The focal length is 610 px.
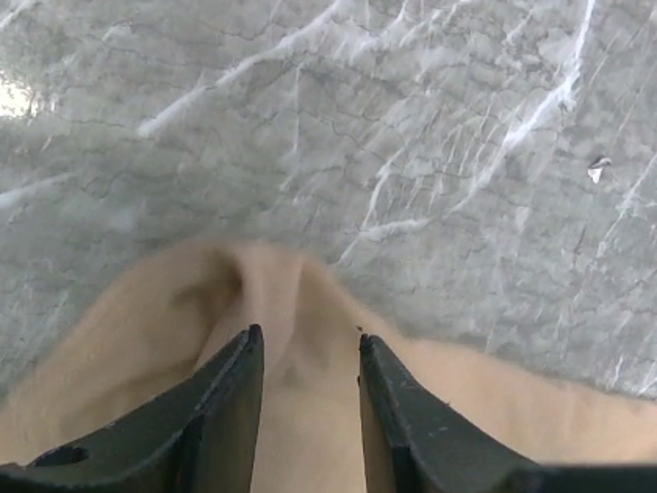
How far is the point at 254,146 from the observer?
0.199 m

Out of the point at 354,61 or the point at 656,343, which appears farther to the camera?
the point at 656,343

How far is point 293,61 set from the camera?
20.2cm

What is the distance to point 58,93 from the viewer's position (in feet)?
0.562

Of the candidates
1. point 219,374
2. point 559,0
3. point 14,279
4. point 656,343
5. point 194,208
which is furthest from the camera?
point 656,343

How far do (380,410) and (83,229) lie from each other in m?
0.118

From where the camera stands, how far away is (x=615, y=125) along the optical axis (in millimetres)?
275

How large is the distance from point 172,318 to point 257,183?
2.00 inches

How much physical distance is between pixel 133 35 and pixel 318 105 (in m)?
0.062

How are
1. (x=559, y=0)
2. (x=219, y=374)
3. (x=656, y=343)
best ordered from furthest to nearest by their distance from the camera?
1. (x=656, y=343)
2. (x=559, y=0)
3. (x=219, y=374)

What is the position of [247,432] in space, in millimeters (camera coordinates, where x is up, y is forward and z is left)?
(-37, 119, 16)

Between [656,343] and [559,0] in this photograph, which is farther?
[656,343]

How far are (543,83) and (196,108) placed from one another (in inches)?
5.72

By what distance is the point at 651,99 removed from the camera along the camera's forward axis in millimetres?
283

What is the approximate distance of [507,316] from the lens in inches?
10.21

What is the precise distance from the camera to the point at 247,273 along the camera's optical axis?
0.194 meters

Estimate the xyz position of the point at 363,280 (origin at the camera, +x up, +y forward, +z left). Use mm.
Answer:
(-13, 224, -13)

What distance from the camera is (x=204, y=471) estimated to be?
0.080 metres

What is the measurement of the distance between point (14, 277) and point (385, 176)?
0.410 ft

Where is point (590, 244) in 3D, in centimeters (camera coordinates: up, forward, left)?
(0.1, 27.7, -11.9)

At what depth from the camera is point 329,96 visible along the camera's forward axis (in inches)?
8.23

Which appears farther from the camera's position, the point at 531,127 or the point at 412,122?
the point at 531,127

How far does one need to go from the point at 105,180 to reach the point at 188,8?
57mm
